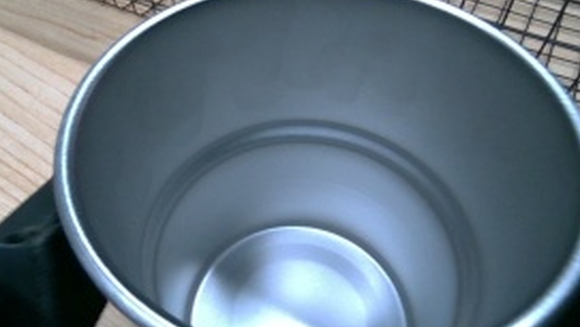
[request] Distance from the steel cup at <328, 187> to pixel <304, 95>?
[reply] About 2.5 centimeters.
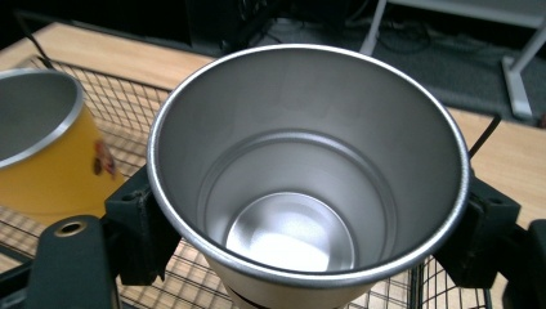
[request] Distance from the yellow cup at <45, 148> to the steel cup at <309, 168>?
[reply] About 13.7 centimeters.
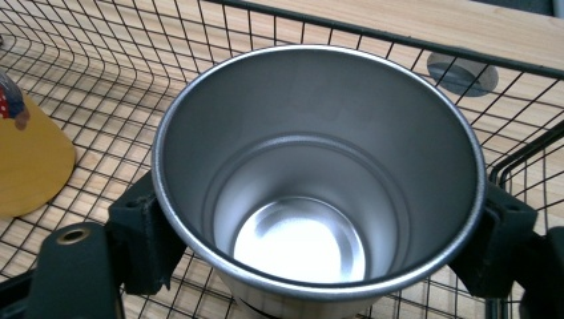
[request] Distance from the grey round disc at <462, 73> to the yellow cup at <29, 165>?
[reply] About 27.0 centimeters.
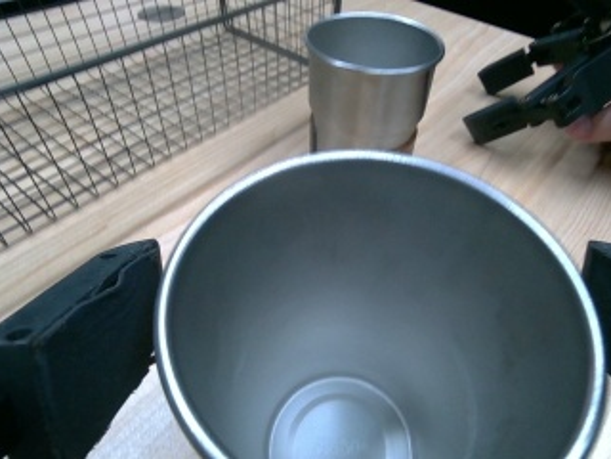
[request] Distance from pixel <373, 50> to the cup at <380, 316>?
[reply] About 18.7 centimeters.
